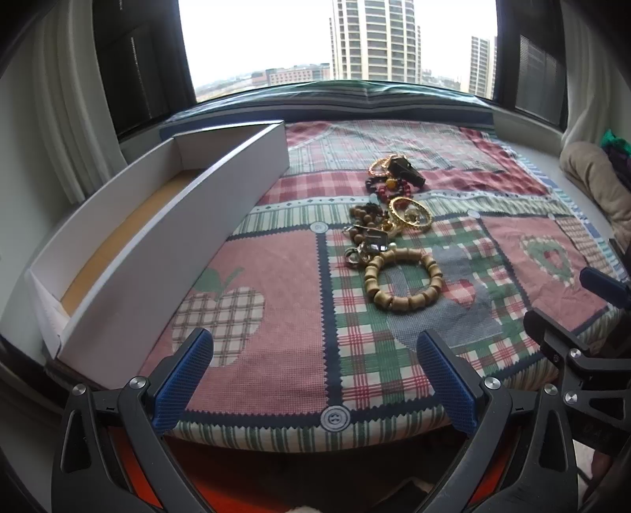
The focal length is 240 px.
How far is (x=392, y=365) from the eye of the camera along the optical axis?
187 millimetres

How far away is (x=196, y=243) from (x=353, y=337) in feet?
0.674

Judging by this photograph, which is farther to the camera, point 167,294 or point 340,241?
point 340,241

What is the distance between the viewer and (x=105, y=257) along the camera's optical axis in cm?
33.0

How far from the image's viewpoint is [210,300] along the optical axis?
0.847ft

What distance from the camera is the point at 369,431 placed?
0.157 m

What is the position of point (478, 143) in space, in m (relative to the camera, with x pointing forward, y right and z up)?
(0.560, 0.512, 0.364)

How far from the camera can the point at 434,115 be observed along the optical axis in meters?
0.639

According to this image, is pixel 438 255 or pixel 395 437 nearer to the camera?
pixel 395 437

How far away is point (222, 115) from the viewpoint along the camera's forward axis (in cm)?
63.6

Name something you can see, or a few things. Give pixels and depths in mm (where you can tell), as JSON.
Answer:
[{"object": "patchwork quilt", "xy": [276, 316], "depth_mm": 238}, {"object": "wooden bead bracelet", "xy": [402, 282]}, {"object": "red bead strand", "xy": [389, 186]}, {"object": "gold bangle", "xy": [410, 211]}, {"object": "long white box", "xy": [178, 233], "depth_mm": 235}]

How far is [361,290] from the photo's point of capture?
0.838 ft

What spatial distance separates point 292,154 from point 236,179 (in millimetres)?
253

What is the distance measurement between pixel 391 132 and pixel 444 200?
35.3 cm

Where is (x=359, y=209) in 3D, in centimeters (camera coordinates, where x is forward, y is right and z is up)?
(33.4, 6.4, 7.3)

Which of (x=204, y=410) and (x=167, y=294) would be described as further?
(x=167, y=294)

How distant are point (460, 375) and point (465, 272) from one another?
0.228 m

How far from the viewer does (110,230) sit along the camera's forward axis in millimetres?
376
